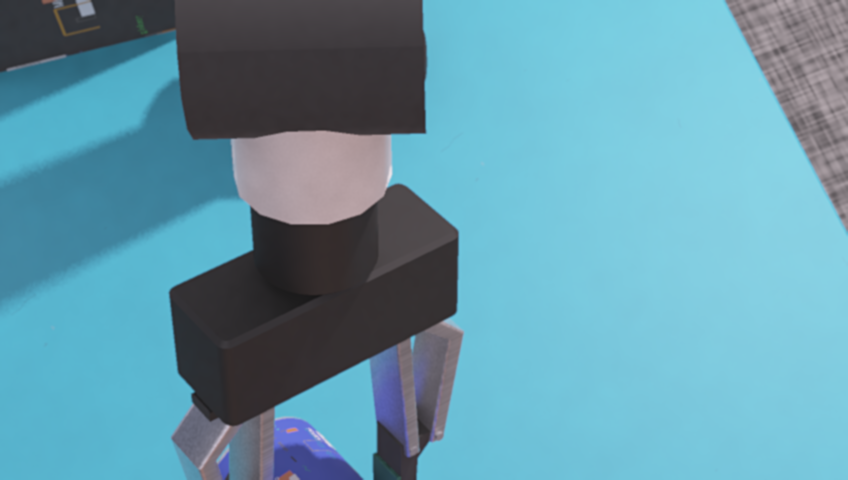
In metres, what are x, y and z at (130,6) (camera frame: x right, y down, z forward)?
(-0.204, -0.162, 1.331)

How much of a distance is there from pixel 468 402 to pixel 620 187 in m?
0.188

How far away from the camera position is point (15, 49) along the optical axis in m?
1.344

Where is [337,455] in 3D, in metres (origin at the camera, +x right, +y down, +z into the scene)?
(-0.041, 0.103, 0.919)

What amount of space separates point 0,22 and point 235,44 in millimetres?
672

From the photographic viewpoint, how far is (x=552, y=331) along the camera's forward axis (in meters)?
1.293

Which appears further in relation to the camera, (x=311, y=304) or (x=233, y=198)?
(x=233, y=198)

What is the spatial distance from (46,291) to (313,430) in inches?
16.98

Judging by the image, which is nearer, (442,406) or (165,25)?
(442,406)

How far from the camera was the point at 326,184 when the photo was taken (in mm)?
725

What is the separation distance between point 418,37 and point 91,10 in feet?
2.266

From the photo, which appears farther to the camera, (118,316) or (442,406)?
(118,316)

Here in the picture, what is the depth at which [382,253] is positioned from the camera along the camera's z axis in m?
0.792

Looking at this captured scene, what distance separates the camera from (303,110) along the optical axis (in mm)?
692

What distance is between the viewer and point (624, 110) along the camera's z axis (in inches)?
53.22

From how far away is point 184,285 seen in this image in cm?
77.6

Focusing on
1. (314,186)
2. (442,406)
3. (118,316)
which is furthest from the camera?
(118,316)

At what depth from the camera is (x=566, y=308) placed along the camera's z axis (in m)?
1.299

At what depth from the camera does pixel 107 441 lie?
1.268 meters

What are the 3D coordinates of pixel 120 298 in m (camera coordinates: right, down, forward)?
(-0.207, 0.040, 1.305)

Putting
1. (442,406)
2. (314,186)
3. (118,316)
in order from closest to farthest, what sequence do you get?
(314,186) → (442,406) → (118,316)

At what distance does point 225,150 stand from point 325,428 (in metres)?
0.215

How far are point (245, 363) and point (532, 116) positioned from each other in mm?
622
